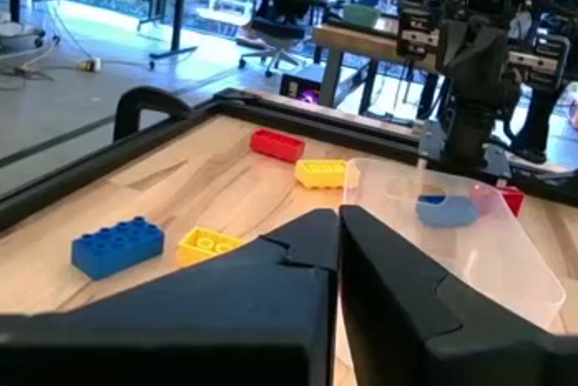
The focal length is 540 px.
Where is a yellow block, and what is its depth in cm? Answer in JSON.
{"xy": [319, 173], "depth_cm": 62.8}
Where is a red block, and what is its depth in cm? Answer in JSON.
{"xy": [271, 142], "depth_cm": 69.8}
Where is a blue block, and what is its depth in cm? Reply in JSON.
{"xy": [123, 245], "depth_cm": 41.3}
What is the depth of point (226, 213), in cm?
53.1
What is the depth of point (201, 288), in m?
0.06
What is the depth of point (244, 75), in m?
4.09
